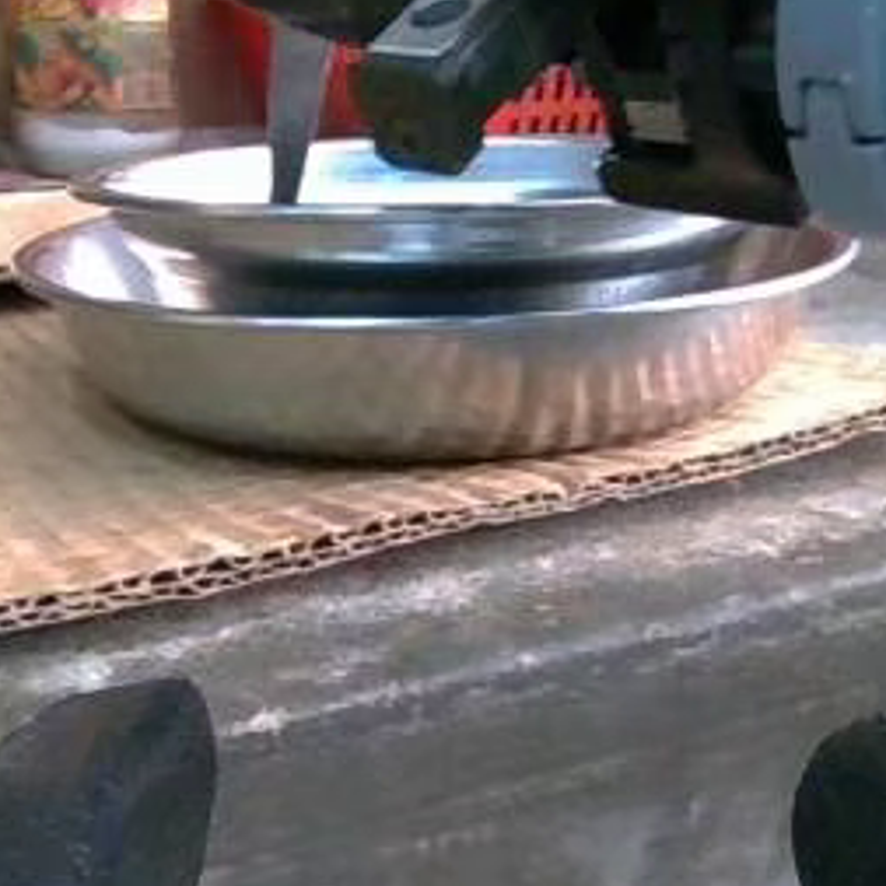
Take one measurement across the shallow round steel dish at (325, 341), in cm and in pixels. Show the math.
Actual span ≈ 12.6 cm
Endpoints: (70, 339), (785, 346)
Apparent span = sqrt((785 - 70)^2 + (346 - 339)^2) = 715 px
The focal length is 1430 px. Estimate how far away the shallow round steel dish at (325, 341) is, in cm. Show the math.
Depth = focal length * actual span / apparent span = 1430 * 12.6 / 715 = 25.2 cm
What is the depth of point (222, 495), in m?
0.225
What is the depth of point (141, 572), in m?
0.190
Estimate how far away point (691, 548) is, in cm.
21.9
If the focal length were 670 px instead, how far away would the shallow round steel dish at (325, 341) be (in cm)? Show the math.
Depth = focal length * actual span / apparent span = 670 * 12.6 / 715 = 11.8 cm
